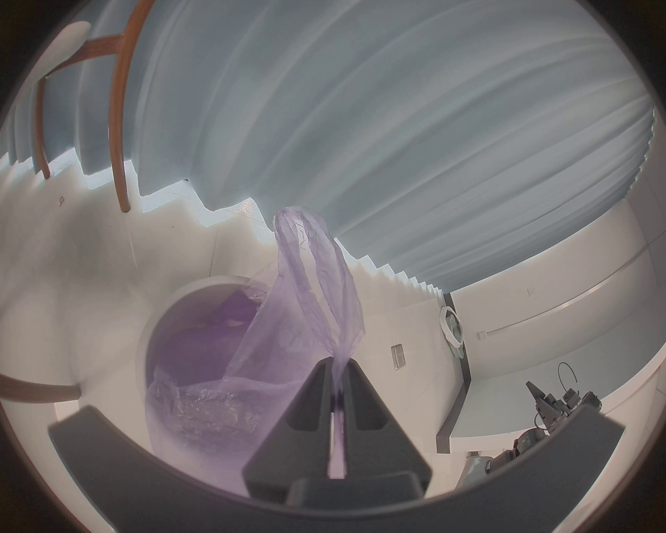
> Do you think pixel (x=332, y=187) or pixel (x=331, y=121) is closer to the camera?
pixel (x=331, y=121)
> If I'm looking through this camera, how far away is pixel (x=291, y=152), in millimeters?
393
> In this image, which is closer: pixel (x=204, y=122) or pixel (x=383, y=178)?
pixel (x=204, y=122)
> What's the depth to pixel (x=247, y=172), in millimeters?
391
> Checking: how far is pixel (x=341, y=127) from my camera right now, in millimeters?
336
